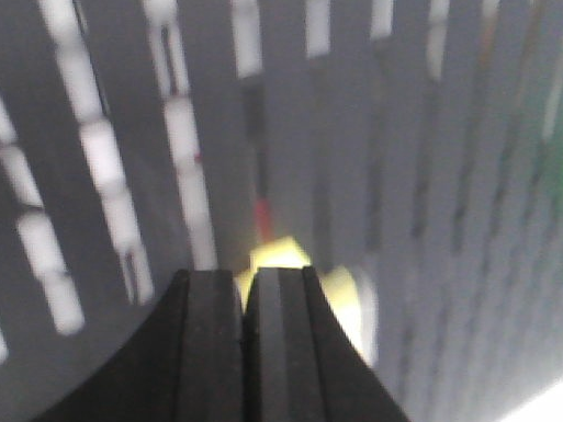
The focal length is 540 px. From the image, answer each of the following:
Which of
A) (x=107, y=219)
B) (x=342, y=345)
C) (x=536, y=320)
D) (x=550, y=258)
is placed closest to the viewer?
(x=342, y=345)

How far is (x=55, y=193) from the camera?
109 mm

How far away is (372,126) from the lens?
0.14 meters

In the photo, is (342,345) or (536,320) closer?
(342,345)

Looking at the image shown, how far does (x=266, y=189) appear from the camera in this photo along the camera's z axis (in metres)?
0.14

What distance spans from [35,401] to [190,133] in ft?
0.26

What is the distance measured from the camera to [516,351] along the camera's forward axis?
0.869ft

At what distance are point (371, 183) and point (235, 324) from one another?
78 mm

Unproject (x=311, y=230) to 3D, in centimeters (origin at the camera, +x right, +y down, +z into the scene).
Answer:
(0.8, 0.5, 15.4)

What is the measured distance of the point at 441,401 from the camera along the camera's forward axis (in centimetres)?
25.4

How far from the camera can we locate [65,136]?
10.3 cm

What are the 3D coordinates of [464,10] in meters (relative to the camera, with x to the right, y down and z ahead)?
(0.047, -0.052, 0.140)

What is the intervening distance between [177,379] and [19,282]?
58 millimetres

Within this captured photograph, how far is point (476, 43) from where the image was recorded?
148 millimetres

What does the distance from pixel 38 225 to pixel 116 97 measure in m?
0.03

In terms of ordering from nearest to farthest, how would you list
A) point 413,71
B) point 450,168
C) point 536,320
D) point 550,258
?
point 413,71, point 450,168, point 550,258, point 536,320

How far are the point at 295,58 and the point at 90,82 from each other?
0.05 metres

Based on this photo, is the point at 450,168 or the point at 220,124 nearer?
the point at 220,124

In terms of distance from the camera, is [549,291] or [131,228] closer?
[131,228]

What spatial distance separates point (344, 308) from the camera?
0.617 feet

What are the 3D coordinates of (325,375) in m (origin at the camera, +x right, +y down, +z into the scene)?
(0.006, 0.024, 0.082)

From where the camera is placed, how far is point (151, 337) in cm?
8.7

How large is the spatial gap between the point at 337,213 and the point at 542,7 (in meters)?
0.08
